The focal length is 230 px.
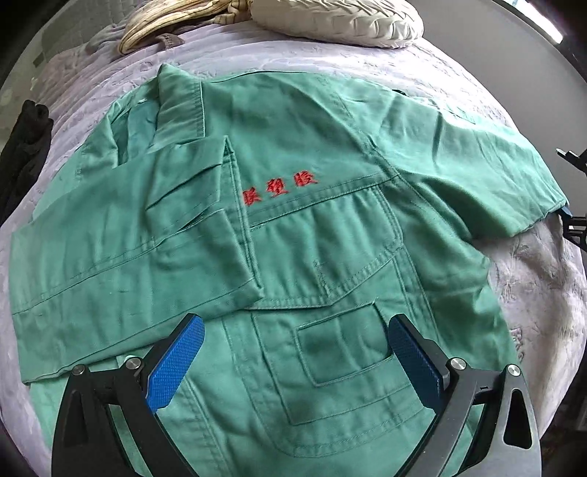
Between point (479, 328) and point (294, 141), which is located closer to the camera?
point (479, 328)

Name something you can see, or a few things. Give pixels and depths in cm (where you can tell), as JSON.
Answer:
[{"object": "dark garment", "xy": [26, 146]}, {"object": "lilac quilt", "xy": [531, 286]}, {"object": "striped beige cloth", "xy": [165, 22]}, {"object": "cream pillow", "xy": [338, 18]}, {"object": "green work jacket", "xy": [330, 235], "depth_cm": 18.5}]

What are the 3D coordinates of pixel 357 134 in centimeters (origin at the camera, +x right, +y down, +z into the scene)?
(7.2, -12.7, 22.4)

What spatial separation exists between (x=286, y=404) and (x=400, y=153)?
0.902 ft

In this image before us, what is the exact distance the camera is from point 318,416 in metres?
0.138

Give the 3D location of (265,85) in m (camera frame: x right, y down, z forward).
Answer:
(-0.036, -0.208, 0.234)

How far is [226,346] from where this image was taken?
160mm

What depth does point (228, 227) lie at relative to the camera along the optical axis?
0.191m

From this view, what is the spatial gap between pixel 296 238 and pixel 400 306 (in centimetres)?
10.5

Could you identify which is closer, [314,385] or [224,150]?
[314,385]

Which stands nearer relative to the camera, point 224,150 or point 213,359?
point 213,359

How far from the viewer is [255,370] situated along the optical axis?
0.155 metres

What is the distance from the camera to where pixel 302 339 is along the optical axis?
16.4 centimetres

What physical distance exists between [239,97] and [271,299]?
0.240 m

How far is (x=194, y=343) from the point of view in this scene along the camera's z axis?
94 millimetres

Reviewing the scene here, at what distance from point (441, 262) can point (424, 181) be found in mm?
87

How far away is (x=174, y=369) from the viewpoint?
0.072 m

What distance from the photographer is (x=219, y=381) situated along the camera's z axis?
5.83 inches
